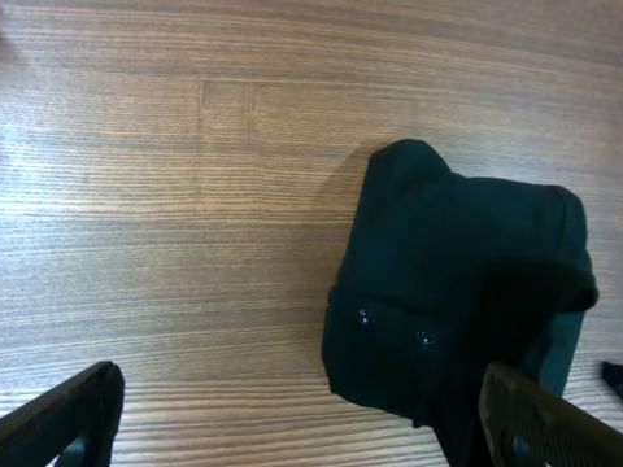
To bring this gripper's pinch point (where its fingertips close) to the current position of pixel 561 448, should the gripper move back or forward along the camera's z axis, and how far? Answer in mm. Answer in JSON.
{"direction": "back", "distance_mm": 28}

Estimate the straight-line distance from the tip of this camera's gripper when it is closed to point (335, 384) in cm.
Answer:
25.5

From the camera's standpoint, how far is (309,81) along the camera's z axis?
1.043 ft

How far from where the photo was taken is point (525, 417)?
77 mm

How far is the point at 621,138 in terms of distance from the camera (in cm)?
39.6

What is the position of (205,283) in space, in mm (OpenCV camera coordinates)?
(-78, 37, 310)

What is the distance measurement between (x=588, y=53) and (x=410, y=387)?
13.16 inches

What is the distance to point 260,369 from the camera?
325 millimetres

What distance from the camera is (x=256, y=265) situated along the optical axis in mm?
318

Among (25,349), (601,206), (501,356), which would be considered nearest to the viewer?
(25,349)

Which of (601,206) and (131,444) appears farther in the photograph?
(601,206)

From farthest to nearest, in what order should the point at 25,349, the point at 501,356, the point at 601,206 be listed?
the point at 601,206 → the point at 501,356 → the point at 25,349

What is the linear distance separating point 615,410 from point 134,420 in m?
0.451

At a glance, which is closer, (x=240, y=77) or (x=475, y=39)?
(x=240, y=77)

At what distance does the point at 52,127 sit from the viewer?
10.90 inches

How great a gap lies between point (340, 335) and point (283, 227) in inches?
3.78

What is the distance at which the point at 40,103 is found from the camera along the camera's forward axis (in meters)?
0.274

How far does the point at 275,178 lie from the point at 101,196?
123 millimetres

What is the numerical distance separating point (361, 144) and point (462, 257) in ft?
0.408

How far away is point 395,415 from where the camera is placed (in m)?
0.359

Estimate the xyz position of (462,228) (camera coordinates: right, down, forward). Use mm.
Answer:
(124, -4, 346)

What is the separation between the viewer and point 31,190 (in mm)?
276

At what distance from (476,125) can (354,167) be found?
115mm

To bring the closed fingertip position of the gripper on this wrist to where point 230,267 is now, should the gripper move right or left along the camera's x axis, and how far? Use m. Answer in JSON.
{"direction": "left", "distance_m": 0.058}

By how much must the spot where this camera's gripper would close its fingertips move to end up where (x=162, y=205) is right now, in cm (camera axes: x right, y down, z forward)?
(-10.3, -5.4, 20.3)

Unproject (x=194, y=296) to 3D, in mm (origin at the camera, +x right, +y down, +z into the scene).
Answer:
(-86, 46, 308)
